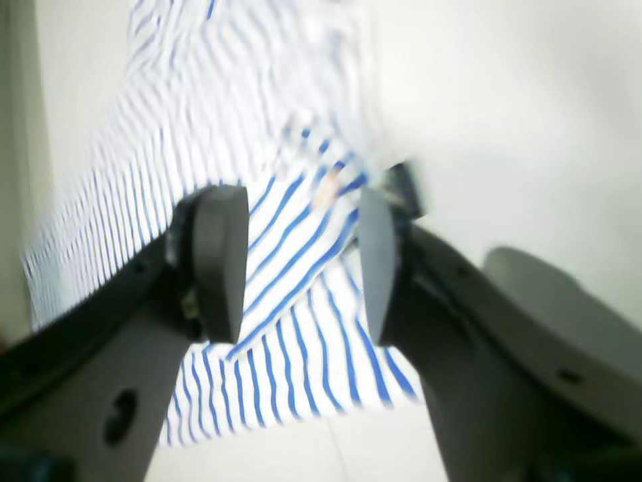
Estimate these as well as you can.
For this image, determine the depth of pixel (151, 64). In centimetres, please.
37.2 cm or so.
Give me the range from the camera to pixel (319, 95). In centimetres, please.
It's roughly 23.7 cm from the lens.
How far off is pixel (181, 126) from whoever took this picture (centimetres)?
It's roughly 33.5 cm from the lens.
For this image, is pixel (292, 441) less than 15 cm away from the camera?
no
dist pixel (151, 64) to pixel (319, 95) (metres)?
Looks like 0.240 m.
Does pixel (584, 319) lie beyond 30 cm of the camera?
no
